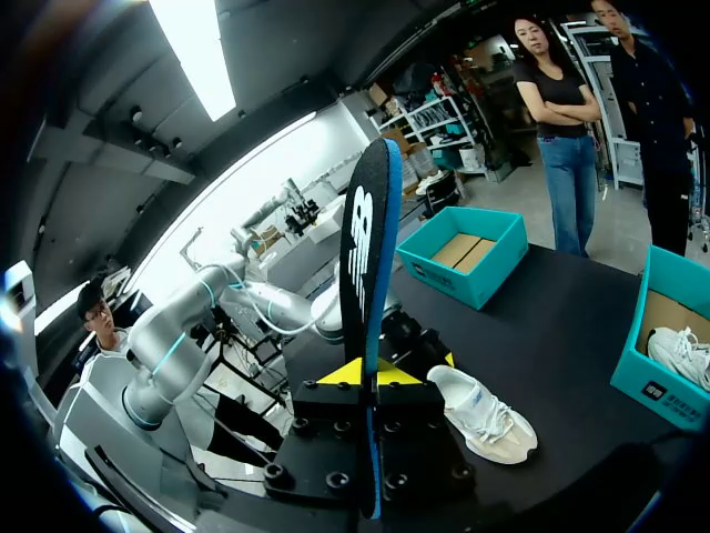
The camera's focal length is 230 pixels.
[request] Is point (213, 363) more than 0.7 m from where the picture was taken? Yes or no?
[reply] yes
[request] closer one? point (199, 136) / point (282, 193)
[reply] Point (282, 193), it seems.
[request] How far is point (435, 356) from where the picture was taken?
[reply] Roughly 0.48 m.
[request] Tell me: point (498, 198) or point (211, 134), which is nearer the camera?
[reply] Point (498, 198) is closest.
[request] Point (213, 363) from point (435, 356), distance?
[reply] About 1.80 m apart.
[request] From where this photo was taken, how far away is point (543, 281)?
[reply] About 0.54 m.
